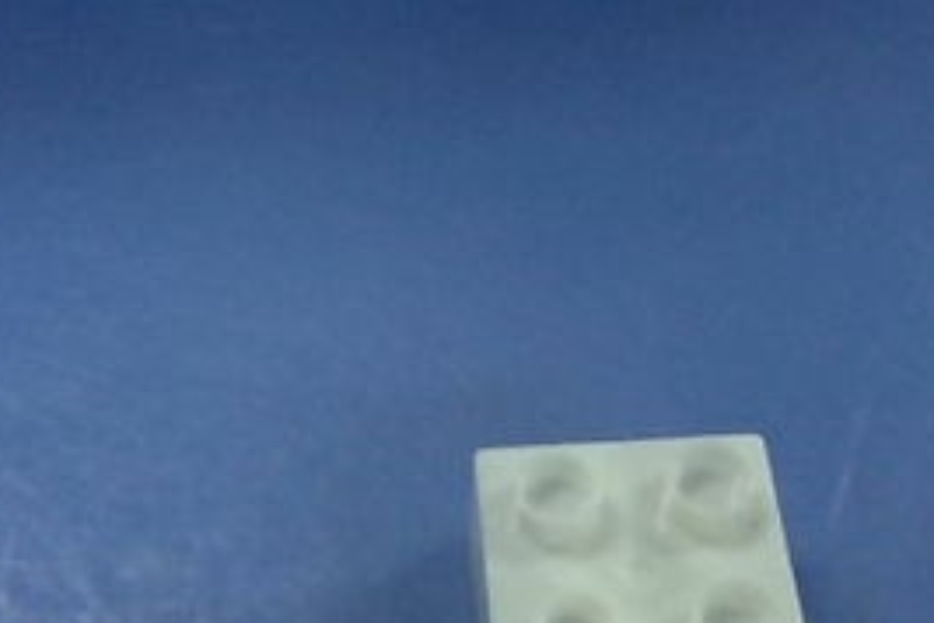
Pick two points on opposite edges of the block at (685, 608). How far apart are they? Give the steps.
Actual size ~ 3.2 cm
Edges: (489, 620), (800, 602)
Apparent size = sqrt((800 - 489)**2 + (620 - 602)**2) = 312 px
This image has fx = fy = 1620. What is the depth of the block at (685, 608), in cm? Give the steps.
Depth = focal length * actual size / apparent size = 1620 * 3.2 / 312 = 16.6 cm
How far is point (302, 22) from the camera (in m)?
0.240
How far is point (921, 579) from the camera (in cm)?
19.1
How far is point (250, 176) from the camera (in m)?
0.223
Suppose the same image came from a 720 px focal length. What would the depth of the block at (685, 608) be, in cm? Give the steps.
Depth = focal length * actual size / apparent size = 720 * 3.2 / 312 = 7.4 cm
